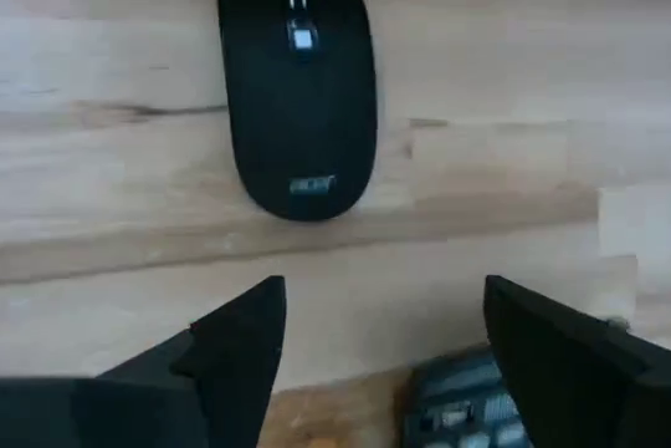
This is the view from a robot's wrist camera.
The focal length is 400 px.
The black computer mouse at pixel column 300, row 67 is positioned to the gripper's left.
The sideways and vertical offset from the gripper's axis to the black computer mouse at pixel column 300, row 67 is 3.1cm left and 6.1cm up.
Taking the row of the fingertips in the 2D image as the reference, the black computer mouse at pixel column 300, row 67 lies above it.
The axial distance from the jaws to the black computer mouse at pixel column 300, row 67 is 7.5cm.
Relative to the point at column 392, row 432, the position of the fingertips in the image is higher.
